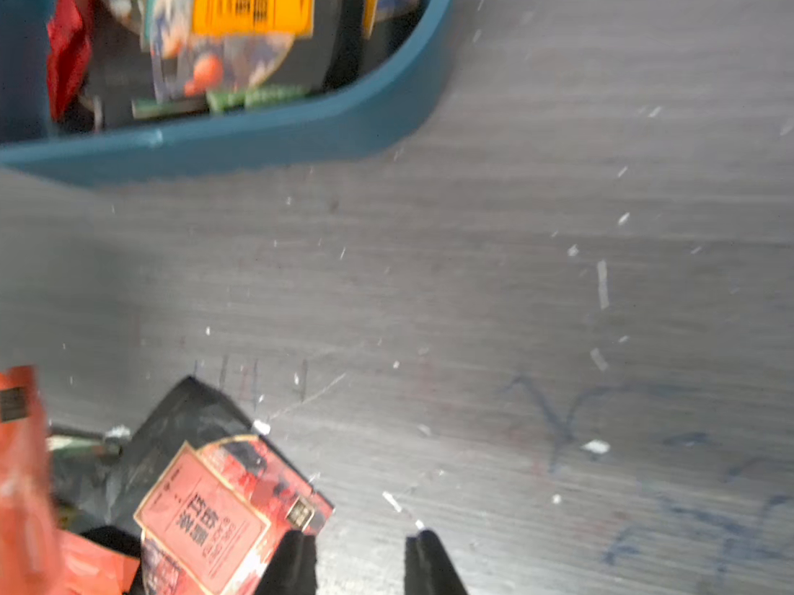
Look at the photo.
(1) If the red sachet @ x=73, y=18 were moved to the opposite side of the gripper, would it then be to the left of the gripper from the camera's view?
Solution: No.
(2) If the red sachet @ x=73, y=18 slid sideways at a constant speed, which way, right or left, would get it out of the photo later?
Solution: Right.
